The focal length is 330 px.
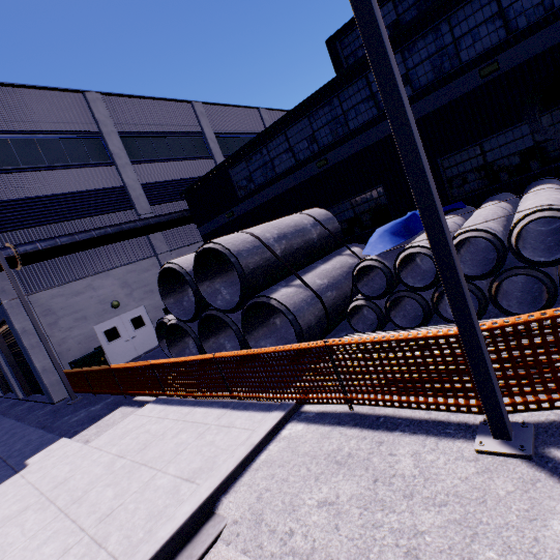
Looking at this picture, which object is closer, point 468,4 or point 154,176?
point 468,4

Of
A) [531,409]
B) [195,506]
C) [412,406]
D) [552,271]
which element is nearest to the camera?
[531,409]

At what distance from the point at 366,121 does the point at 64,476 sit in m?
13.8

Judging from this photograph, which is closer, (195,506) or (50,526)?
(195,506)

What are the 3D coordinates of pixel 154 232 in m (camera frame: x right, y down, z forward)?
(-7.37, -2.75, 19.44)

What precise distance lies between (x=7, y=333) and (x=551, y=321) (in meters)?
23.3

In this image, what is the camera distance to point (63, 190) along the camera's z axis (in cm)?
1733

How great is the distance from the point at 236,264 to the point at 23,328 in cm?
1234

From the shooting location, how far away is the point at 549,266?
5.98 metres

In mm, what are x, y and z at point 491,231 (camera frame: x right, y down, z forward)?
(3946, -893, 6330)

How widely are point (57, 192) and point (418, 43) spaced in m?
17.3

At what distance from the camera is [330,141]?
44.5 ft

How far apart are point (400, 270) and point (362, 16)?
17.2 ft

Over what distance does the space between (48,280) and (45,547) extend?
558 inches

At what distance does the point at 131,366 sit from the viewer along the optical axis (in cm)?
998

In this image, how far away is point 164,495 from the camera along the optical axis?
4828 mm

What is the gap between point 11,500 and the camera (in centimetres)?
657

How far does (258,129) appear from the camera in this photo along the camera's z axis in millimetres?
30772

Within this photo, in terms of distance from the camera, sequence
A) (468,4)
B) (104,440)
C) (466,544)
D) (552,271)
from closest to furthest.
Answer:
(466,544), (552,271), (104,440), (468,4)

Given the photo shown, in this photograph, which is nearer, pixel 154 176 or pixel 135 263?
pixel 135 263

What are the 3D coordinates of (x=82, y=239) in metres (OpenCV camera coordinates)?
(-9.65, -1.93, 16.04)

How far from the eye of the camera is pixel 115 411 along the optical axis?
1027 centimetres

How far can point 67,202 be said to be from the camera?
1734 centimetres
